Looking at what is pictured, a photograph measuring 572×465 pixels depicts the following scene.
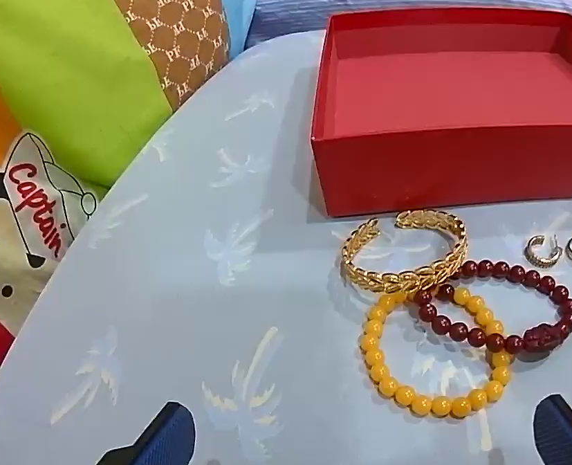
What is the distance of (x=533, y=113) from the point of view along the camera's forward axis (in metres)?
0.27

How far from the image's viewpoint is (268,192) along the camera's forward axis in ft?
0.85

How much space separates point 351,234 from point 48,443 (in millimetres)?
189

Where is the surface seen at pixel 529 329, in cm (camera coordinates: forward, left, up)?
(14.5, -9.5, -3.7)

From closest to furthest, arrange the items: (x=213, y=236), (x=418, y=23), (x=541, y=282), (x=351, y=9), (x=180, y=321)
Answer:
(x=541, y=282) → (x=180, y=321) → (x=213, y=236) → (x=418, y=23) → (x=351, y=9)

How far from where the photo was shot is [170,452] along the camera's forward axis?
0.10 meters

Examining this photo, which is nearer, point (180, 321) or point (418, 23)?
point (180, 321)

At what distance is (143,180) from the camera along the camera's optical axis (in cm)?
30.7

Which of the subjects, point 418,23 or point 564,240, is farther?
point 418,23

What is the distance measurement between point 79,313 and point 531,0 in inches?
22.85

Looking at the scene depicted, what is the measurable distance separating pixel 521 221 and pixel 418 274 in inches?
2.86

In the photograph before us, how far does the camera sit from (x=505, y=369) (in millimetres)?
140

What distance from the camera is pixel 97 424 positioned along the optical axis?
0.554 feet

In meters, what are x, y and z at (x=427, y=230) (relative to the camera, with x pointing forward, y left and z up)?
(0.208, -0.071, 0.002)

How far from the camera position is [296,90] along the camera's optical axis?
0.36 metres

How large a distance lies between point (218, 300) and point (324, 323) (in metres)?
0.06

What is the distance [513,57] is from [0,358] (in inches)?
20.01

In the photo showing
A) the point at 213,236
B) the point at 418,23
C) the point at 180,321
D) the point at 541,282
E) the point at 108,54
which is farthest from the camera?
the point at 418,23

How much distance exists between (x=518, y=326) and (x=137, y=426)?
0.17 m

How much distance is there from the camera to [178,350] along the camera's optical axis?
0.19 m

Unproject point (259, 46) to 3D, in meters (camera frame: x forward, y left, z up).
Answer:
(0.492, 0.039, 0.230)

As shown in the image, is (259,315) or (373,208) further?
(373,208)

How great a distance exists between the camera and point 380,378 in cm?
15.3
